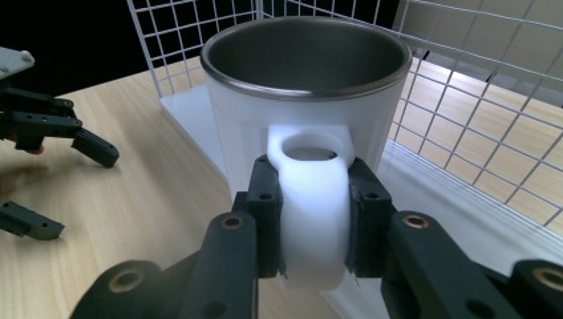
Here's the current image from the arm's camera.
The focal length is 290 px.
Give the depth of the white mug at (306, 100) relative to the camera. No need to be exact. Approximately 93 millimeters.
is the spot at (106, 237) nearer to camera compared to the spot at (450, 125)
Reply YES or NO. YES.
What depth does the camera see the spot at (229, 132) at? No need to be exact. Approximately 131 millimeters.
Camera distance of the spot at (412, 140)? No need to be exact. Approximately 292 millimeters.
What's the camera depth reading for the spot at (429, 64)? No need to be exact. Approximately 437 millimeters.
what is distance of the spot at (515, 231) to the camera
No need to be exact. Approximately 203 millimeters.
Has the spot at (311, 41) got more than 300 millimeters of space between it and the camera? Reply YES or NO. NO.
